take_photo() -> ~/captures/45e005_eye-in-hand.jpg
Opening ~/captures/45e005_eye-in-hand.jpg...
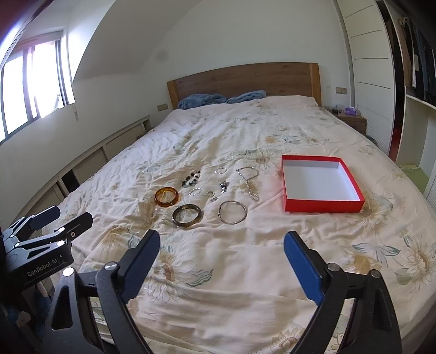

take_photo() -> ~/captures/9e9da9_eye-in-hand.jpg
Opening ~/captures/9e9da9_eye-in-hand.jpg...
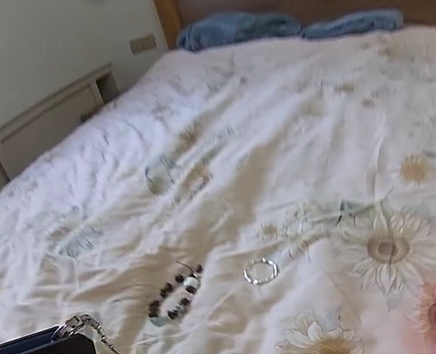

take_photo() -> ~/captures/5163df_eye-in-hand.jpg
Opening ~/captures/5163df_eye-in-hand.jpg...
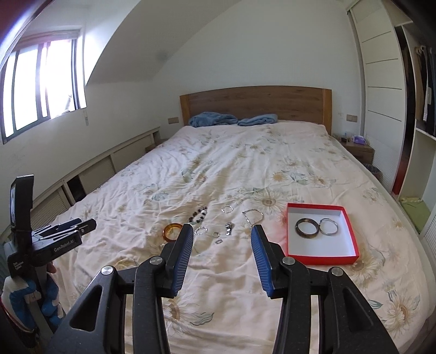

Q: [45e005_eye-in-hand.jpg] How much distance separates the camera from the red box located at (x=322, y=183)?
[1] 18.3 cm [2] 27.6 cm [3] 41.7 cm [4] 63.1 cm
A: 3
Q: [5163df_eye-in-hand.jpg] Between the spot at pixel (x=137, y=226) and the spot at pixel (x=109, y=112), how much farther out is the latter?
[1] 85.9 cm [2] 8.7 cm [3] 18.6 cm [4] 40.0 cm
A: 1
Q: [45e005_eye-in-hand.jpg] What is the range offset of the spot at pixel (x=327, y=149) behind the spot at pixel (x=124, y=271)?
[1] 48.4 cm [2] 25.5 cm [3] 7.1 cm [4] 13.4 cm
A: 1
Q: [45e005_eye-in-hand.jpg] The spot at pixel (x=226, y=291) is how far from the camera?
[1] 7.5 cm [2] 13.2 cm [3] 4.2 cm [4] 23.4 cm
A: 4
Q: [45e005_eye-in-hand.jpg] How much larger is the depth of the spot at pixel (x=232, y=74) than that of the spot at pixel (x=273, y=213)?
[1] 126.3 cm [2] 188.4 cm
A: 1
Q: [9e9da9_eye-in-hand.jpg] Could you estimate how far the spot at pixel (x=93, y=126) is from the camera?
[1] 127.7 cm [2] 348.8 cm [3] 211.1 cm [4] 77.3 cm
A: 1
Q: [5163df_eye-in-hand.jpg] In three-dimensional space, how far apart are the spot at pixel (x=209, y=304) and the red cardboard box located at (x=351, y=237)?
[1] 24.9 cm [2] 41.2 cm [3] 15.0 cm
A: 2
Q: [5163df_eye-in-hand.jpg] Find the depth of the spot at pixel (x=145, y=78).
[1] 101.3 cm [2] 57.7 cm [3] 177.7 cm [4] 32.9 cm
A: 3
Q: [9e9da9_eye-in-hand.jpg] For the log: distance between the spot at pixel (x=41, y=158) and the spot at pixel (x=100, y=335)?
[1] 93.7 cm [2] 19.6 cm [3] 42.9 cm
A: 1
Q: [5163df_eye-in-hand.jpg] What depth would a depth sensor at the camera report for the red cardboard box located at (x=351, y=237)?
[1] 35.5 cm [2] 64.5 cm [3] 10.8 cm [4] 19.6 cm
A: 1
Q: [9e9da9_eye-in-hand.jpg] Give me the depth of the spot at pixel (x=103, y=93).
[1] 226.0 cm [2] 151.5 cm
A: 1
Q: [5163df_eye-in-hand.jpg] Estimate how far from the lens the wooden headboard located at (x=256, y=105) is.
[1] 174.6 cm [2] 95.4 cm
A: 1
